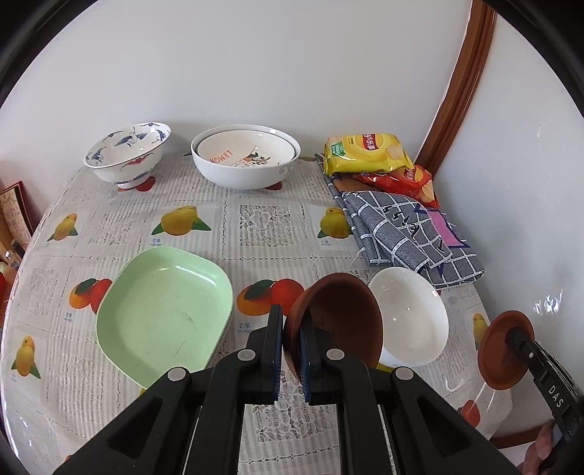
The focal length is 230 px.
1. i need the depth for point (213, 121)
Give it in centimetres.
41.0
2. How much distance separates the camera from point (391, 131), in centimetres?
49.8
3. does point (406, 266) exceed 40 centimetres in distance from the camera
No
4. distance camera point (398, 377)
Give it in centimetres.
6.2
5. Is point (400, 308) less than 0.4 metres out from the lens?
Yes
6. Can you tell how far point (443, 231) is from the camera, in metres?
0.363
